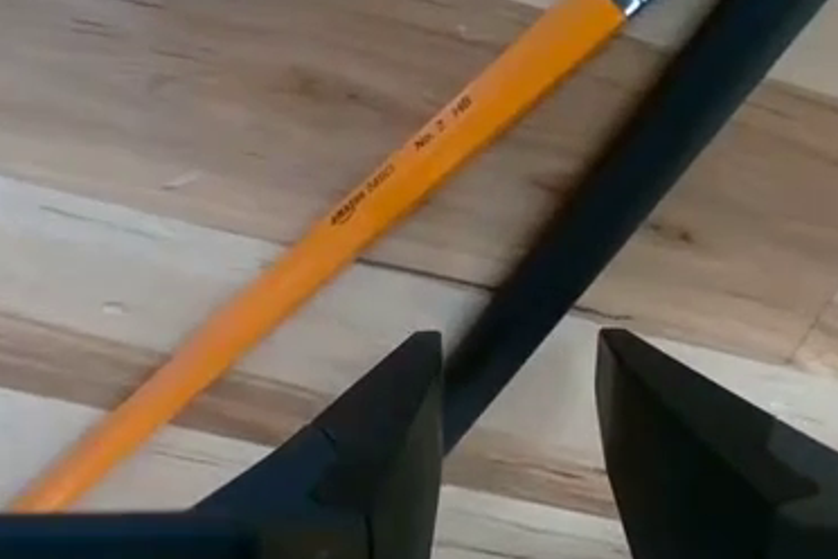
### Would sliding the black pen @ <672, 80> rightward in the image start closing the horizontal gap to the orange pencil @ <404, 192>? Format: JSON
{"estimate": "no"}

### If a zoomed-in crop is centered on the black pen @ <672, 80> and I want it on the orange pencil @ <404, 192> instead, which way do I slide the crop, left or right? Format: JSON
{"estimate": "left"}

